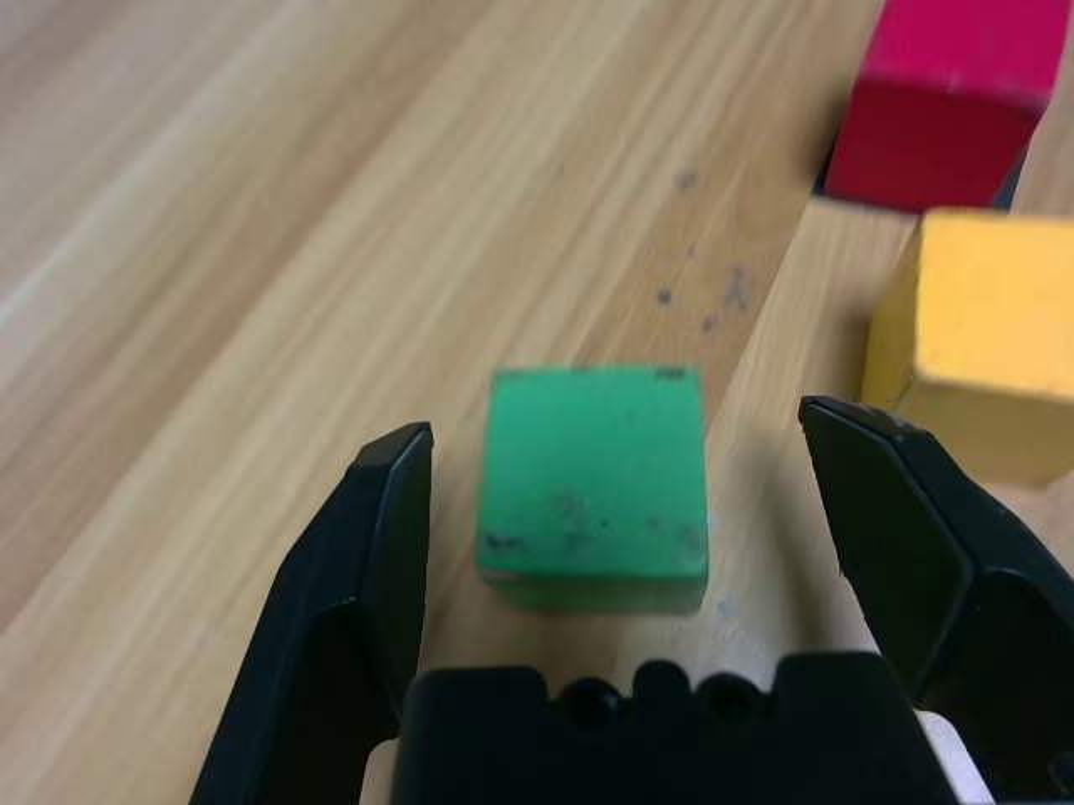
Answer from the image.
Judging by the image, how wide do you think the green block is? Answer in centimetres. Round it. ~4 cm
